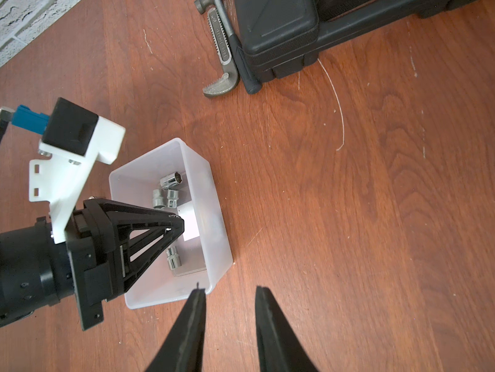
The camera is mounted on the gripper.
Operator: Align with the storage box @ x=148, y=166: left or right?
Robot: left
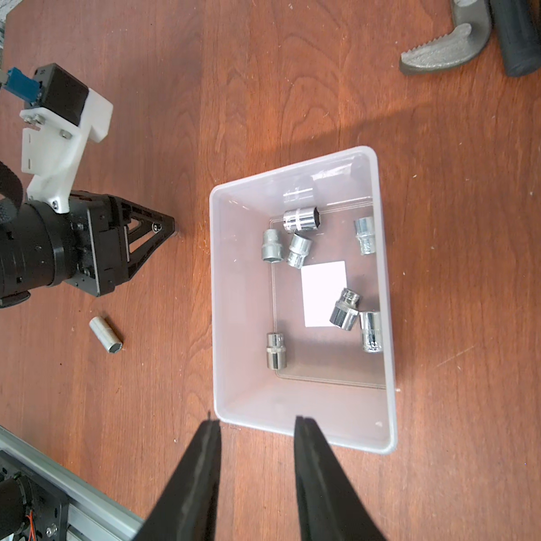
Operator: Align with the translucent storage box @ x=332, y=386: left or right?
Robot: right
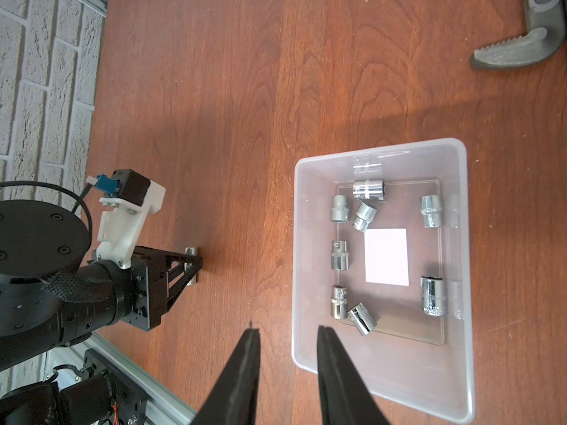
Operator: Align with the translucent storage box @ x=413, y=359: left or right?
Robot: right
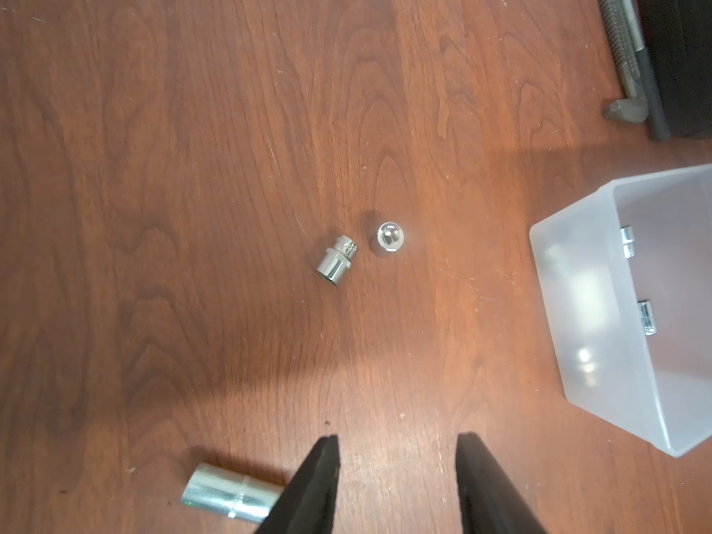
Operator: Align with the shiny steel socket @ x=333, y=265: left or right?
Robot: left
